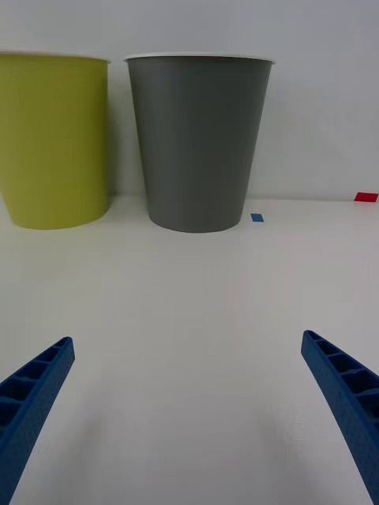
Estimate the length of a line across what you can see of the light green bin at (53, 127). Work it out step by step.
Actual size: about 22.6 cm
Edges: (53, 55), (53, 228)
Size in pixels = 228 - 55 = 173 px
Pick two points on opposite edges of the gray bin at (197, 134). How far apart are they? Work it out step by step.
Actual size: about 22.4 cm
Edges: (195, 231), (199, 55)
Size in pixels = sqrt((199 - 195)^2 + (231 - 55)^2) = 176 px
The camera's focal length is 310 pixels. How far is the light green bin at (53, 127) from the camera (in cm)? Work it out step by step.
Depth = focal length * actual size / size in pixels = 310 * 22.6 / 173 = 40.5 cm
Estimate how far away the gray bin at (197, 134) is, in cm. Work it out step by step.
Depth = focal length * actual size / size in pixels = 310 * 22.4 / 176 = 39.5 cm
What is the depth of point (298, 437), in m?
0.19
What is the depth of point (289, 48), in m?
0.50
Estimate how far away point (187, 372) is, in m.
0.24
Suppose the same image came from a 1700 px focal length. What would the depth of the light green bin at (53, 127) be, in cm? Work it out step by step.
Depth = focal length * actual size / size in pixels = 1700 * 22.6 / 173 = 222.1 cm
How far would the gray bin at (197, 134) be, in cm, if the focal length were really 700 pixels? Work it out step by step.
Depth = focal length * actual size / size in pixels = 700 * 22.4 / 176 = 89.1 cm
